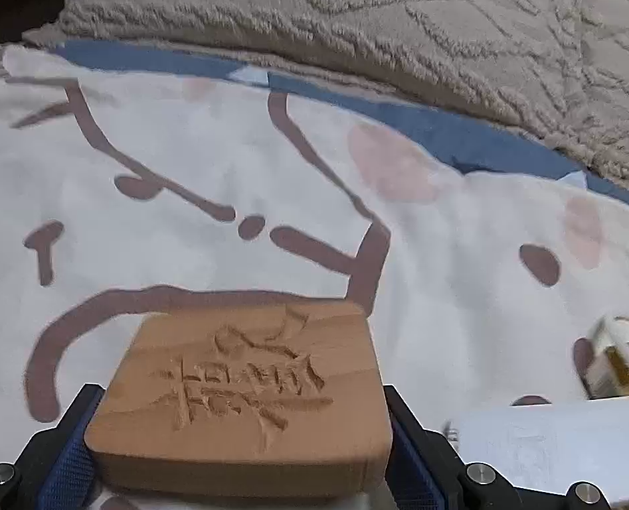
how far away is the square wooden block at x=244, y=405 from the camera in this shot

9 centimetres

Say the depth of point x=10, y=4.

34 centimetres

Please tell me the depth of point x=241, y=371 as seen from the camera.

10 centimetres

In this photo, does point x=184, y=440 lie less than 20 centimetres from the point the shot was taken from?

yes

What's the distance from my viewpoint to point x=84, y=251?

15 centimetres

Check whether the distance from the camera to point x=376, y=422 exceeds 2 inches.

yes

